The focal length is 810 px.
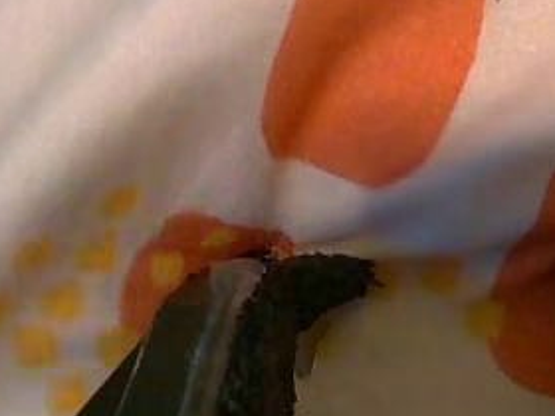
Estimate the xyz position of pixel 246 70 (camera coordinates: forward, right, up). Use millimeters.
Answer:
(89, -3, 15)

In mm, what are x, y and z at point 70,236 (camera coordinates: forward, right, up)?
(97, -24, -3)

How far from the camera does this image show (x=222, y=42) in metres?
0.09

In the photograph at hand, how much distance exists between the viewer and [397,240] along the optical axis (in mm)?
98

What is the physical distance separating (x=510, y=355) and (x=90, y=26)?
65mm

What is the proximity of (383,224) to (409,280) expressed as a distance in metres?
0.01

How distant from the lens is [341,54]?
88 millimetres

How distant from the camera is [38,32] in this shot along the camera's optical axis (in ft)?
0.32

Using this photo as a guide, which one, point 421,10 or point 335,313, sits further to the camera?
point 335,313

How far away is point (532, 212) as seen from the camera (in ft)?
0.30

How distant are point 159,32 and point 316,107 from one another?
19 millimetres

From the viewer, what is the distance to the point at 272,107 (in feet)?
0.30

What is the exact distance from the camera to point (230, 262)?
86mm

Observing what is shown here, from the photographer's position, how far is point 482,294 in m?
0.10

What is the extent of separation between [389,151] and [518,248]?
0.073 ft

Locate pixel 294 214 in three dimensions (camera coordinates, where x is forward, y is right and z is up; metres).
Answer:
(0.097, 0.002, -0.001)

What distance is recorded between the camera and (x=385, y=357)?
10.5 centimetres
